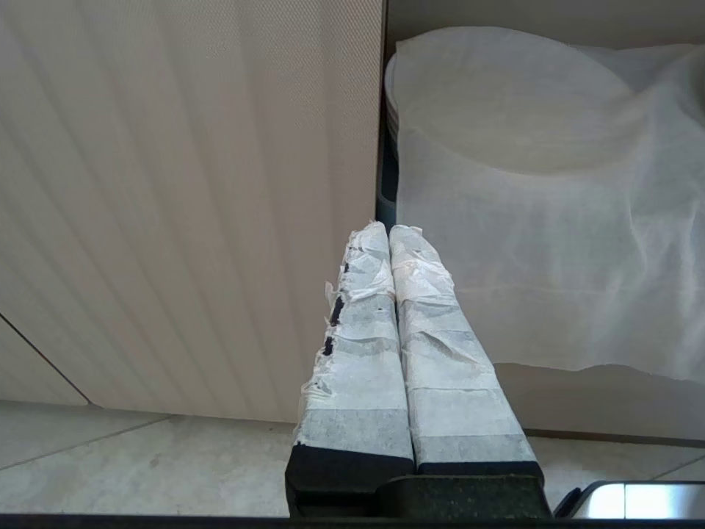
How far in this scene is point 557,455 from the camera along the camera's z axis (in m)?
0.70

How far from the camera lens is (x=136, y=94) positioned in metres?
0.29

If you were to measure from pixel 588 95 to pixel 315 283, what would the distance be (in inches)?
12.94

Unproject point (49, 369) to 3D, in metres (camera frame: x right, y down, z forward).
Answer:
(-0.400, 0.139, 0.618)

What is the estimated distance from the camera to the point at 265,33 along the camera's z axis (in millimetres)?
256

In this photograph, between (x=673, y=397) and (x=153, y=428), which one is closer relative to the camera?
(x=673, y=397)

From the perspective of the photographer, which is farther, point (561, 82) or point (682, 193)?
point (561, 82)

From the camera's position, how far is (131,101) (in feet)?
0.96

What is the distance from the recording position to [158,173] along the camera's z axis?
0.34 m

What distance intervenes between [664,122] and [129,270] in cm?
50.8

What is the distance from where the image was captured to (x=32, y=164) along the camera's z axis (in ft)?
1.11

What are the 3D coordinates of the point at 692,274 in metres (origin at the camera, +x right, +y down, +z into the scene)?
(0.284, 0.008, 0.395)

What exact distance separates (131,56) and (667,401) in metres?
0.68

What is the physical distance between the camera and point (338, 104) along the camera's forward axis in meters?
0.29

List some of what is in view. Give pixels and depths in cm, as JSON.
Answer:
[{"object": "cabinet door", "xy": [134, 183], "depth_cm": 34.6}, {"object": "cloth", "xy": [612, 257], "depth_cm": 39.6}]

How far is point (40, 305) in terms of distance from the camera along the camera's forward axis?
49.1 cm

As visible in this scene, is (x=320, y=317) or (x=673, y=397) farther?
(x=673, y=397)

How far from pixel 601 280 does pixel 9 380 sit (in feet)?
2.49
